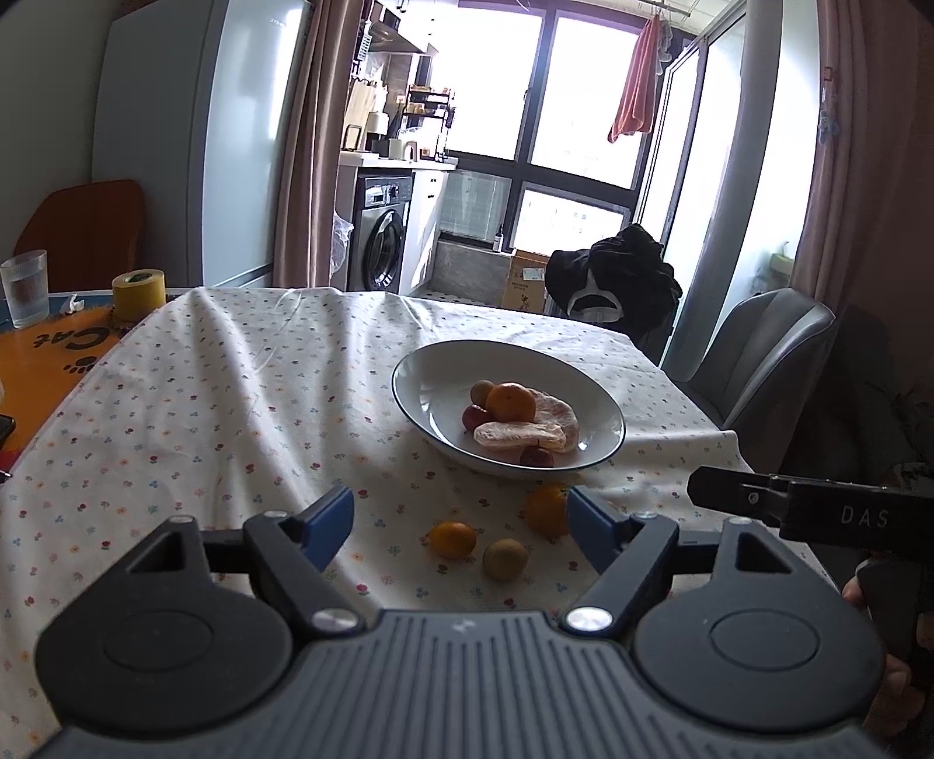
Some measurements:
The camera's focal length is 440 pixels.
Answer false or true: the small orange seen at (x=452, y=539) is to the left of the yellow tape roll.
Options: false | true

false

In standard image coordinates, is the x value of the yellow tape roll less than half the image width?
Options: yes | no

yes

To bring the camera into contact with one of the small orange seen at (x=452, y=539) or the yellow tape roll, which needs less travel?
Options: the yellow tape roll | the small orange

the small orange

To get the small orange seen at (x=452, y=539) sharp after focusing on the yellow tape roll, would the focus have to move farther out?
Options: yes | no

no

